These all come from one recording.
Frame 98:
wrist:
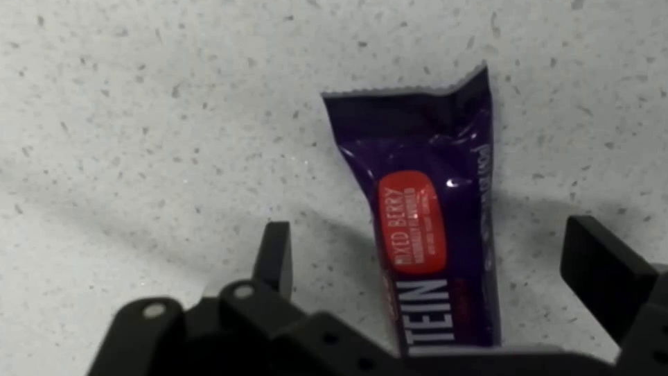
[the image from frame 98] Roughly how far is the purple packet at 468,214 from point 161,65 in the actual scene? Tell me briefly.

It's about 0.109 metres.

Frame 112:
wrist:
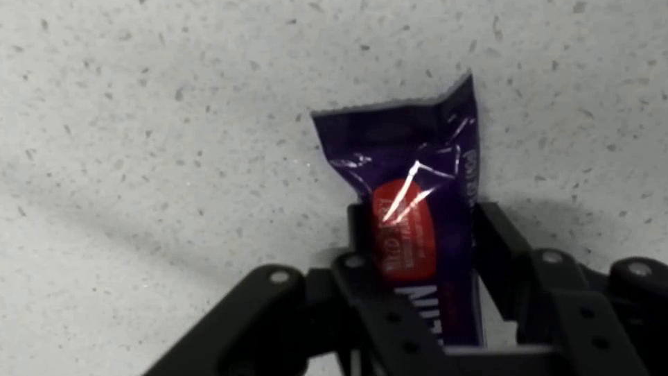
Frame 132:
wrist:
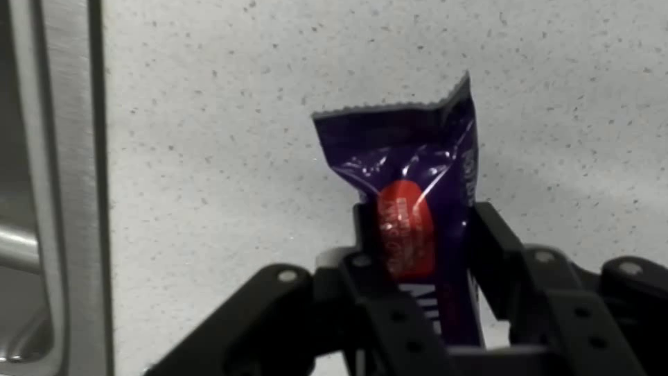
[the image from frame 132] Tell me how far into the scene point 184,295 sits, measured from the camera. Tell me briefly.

0.345 metres, roughly.

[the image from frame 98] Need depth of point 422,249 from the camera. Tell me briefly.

Its depth is about 0.164 metres.

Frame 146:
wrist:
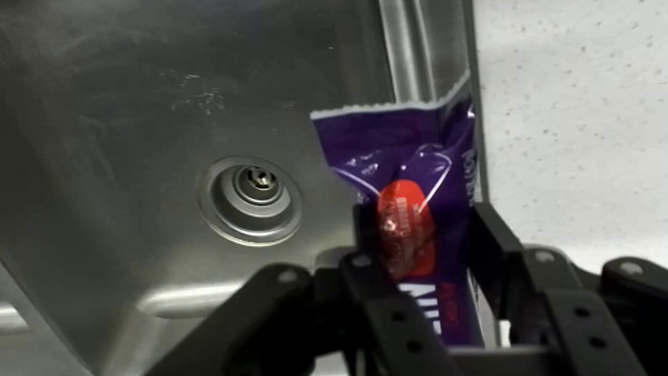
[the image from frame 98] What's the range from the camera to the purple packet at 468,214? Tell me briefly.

0.157 metres or so.

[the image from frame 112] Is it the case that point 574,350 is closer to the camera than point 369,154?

Yes

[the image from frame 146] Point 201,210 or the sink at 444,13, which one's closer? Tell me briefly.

It's the sink at 444,13.

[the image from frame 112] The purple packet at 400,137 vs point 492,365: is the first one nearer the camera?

No

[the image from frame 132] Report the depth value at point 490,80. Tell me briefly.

It's roughly 0.244 metres from the lens.

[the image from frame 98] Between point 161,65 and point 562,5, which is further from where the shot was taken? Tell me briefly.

Looks like point 161,65.

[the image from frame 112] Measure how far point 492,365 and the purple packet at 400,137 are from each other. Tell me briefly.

Roughly 0.074 metres in a straight line.

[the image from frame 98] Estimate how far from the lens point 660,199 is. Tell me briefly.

Its depth is about 0.163 metres.

